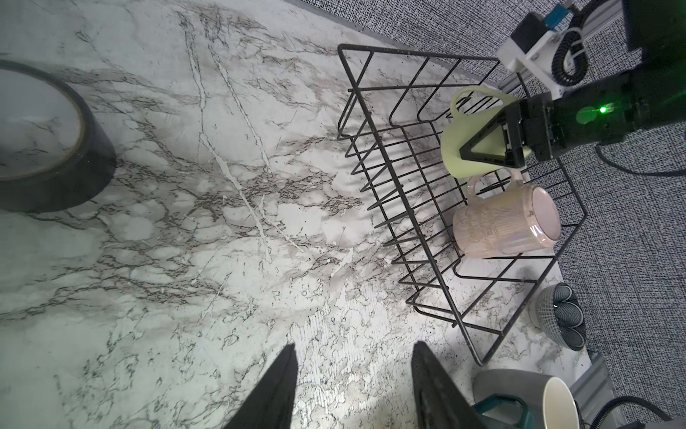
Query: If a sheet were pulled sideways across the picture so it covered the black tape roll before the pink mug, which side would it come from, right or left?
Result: left
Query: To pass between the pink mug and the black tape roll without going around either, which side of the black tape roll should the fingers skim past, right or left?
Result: right
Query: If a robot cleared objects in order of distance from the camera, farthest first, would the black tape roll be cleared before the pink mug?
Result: no
